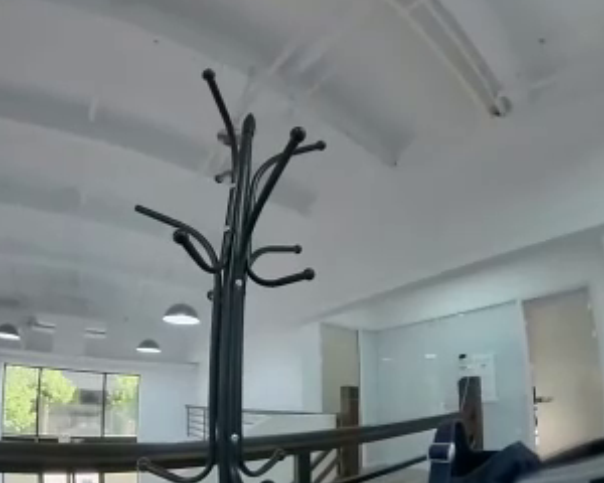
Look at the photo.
Prompt: Compute the depth of point 349,164 in camera coordinates. Measure in metres.
Response: 3.56m

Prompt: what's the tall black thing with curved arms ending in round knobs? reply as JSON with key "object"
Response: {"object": "coat stand"}

Prompt: camera to point 141,222 distance pls
Measure in metres.
Response: 4.20m

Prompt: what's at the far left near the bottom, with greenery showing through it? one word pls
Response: Window

Prompt: Assess if the coat stand @ 234,286 is at a larger distance from the camera than point 162,379.
Response: No

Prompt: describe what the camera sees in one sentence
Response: A black coat stand with curved arms stands by a dark railing in a bright indoor space with a white ceiling, hanging lamps and windows in the background.

